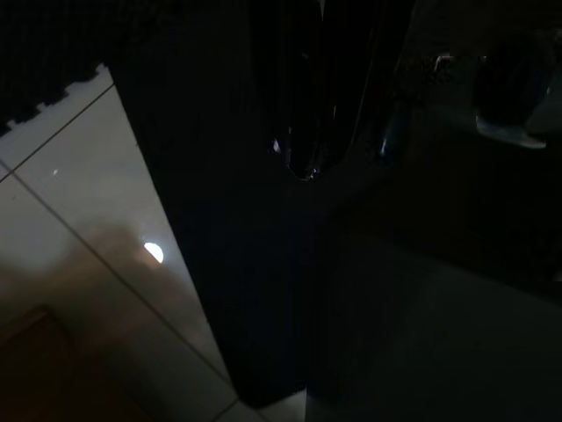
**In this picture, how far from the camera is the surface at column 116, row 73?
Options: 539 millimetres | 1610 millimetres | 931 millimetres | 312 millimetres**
539 millimetres

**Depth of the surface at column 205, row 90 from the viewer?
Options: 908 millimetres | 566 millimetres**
566 millimetres

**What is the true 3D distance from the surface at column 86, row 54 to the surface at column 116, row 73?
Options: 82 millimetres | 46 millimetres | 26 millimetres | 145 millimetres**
46 millimetres

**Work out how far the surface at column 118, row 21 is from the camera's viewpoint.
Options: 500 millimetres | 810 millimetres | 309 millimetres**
500 millimetres

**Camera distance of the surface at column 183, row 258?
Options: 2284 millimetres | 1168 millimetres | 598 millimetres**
598 millimetres

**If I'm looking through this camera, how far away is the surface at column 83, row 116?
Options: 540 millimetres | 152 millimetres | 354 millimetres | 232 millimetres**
540 millimetres

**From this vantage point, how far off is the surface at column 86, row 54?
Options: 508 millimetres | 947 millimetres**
508 millimetres

